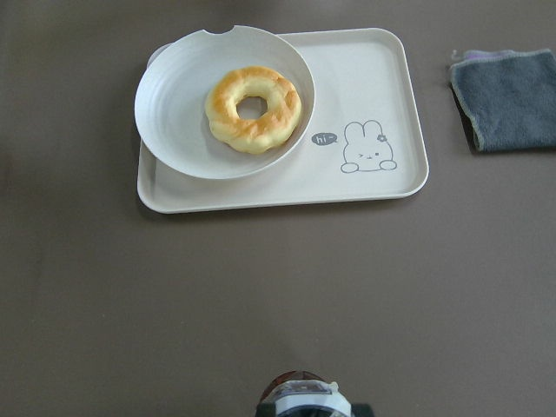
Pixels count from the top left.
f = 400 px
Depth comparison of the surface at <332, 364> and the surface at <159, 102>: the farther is the surface at <159, 102>.
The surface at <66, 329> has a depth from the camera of 38.6 cm.
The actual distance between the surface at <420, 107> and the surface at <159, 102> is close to 29.9 cm.
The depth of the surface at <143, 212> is 42.7 cm.
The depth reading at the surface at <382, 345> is 37.0 cm.
